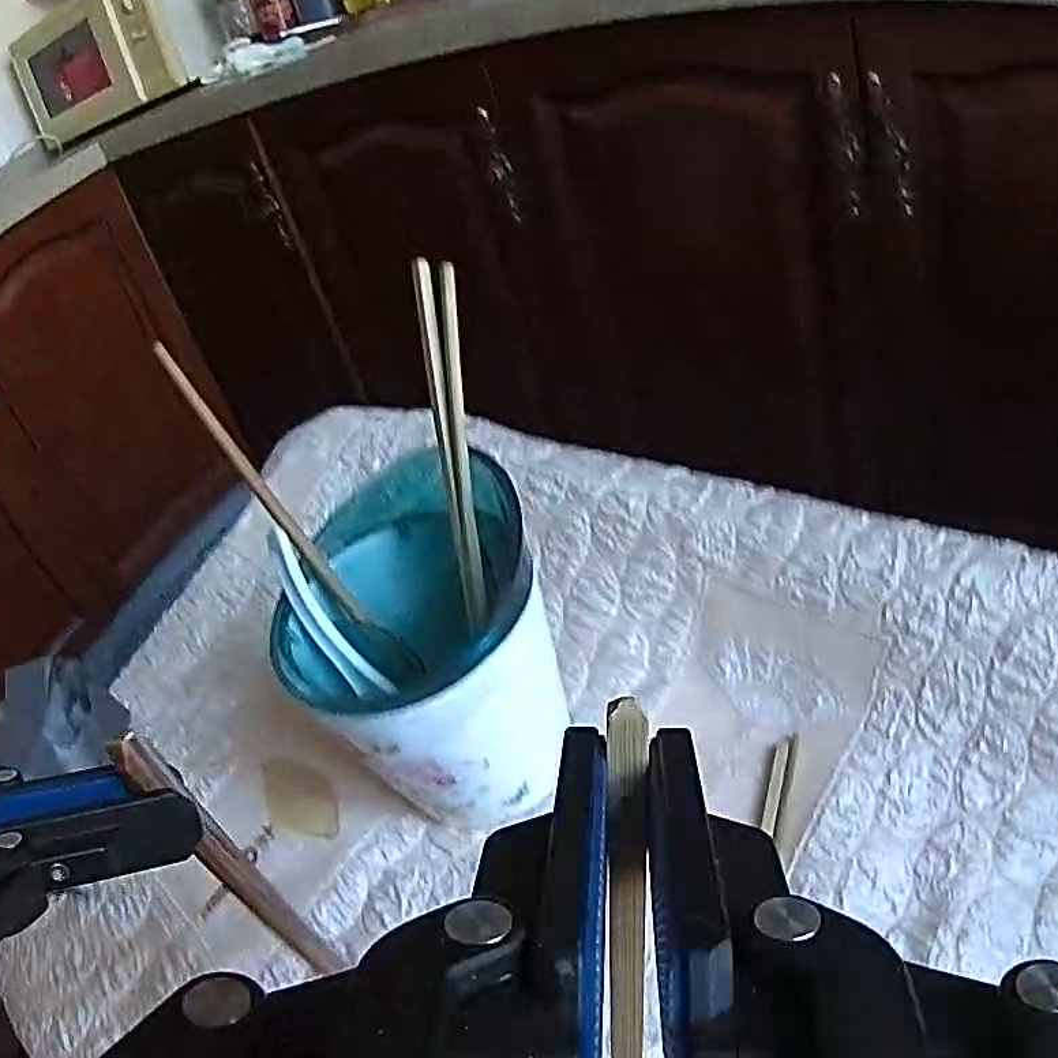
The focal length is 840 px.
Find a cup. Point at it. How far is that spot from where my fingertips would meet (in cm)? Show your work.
Where the fingertips would meet: pixel (613, 774), depth: about 12.9 cm
Cup: pixel (465, 741), depth: about 32.2 cm
Forward = object depth - fingertip depth = 32.2 - 12.9 = 19.3 cm
Right of the fingertips: about -5.7 cm
Down from the fingertips: about 4.1 cm
Distance = sqrt(forward^2 + right^2 + down^2) = sqrt(19.3^2 + (-5.7)^2 + 4.1^2) = 20.5 cm
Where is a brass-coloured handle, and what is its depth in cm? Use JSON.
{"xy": [488, 131], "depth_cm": 85.6}
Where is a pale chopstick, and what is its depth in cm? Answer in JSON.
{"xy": [147, 771], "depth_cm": 17.9}
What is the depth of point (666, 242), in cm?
87.4
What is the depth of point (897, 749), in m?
0.348
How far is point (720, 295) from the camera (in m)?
0.897
